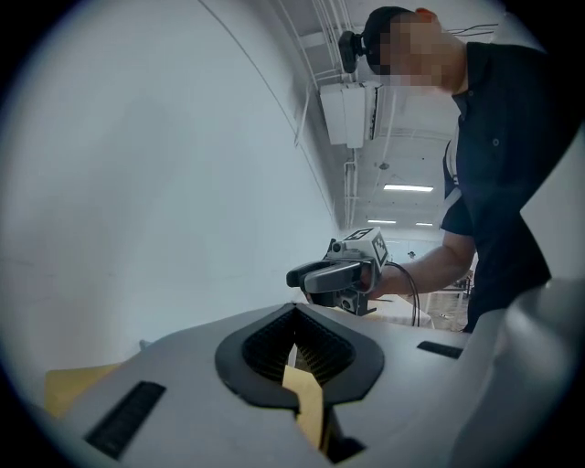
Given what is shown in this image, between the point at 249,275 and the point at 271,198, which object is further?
the point at 271,198

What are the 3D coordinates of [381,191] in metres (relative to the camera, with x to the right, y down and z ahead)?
(3.061, -1.449, 4.146)

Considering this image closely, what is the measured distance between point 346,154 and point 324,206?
1.282 meters

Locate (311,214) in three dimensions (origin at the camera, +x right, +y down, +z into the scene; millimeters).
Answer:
(235, -239, 1682)

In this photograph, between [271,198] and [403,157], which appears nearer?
[271,198]

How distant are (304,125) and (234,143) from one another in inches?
51.06

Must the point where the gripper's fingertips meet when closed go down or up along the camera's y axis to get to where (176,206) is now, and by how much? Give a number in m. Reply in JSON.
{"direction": "up", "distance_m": 0.138}

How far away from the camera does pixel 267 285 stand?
845 millimetres

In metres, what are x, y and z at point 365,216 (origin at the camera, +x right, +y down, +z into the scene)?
(3.267, -0.787, 5.743)

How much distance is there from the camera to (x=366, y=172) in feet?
11.042

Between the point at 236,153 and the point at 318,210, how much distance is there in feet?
5.384

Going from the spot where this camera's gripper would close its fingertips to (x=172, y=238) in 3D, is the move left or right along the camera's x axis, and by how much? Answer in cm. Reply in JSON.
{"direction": "left", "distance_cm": 37.1}

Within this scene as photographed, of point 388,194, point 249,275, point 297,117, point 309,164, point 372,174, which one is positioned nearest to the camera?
point 249,275

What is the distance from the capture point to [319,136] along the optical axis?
213.6cm

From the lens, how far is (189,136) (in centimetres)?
33.9

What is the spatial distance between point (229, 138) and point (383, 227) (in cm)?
672.8

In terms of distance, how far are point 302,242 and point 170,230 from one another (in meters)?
1.188

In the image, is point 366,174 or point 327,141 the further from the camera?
point 366,174

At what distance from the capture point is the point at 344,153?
8.365ft

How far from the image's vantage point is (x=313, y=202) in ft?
5.821

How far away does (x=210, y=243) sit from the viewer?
1.560ft

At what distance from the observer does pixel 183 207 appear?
14.51 inches

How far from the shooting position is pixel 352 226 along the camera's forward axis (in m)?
5.946

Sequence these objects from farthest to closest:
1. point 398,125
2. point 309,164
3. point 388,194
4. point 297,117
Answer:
point 388,194 > point 398,125 > point 309,164 > point 297,117

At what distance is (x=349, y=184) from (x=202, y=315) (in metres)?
3.156

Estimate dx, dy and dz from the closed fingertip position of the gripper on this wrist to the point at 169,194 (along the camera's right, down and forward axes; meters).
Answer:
(-0.371, -0.171, 0.212)

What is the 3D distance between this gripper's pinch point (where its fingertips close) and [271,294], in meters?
0.884
